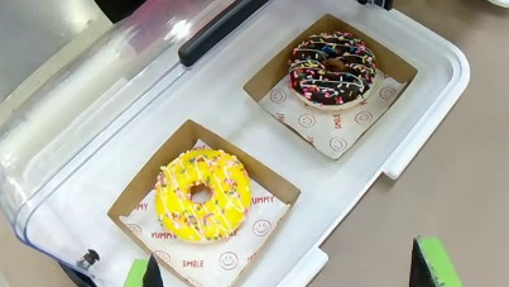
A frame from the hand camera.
If you trim the photo inward from its right edge, which gets cut off first, the yellow donut near x=196, y=221 or the sprinkled donut near x=331, y=70?
(A) the sprinkled donut (B) the yellow donut
A
If a grasp were aimed at the exact centre of this view, on which side of the gripper would the sprinkled donut near x=331, y=70 be, right or left?
(A) left (B) right
B
